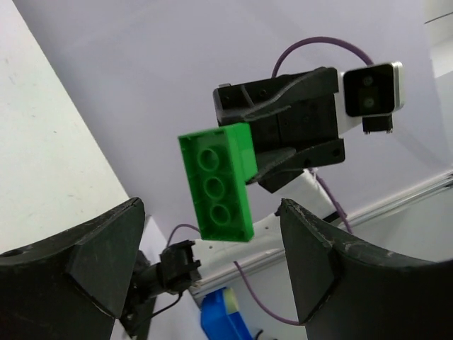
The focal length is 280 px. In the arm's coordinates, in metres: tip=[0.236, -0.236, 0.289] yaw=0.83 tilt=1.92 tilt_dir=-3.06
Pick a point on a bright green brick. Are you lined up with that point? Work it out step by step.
Bright green brick: pixel (217, 155)
Spot straight below the gripper: (211, 203)
Offset right in the image ~ -0.022 m, ignoring height (the point only appears right of the landing spot because of the viewpoint)
Offset up in the image ~ 0.000 m
Image right, in the arm's axes = (cos(yaw), sin(yaw)) = (cos(0.83), sin(0.83)) = (0.675, 0.738)
Image up, in the arm's axes = (-sin(yaw), cos(yaw)) = (-0.738, 0.675)
Move = offset right * image right + offset up * image up = -0.022 * (0.675, 0.738) + 0.000 * (-0.738, 0.675) = (-0.015, -0.016) m
New position = tip + move = (0.236, -0.236) + (-0.015, -0.016) = (0.221, -0.252) m
Length of the move = sqrt((-0.015)**2 + (-0.016)**2) = 0.022 m
Lined up (within 0.02 m)? 0.022 >= 0.02, so no
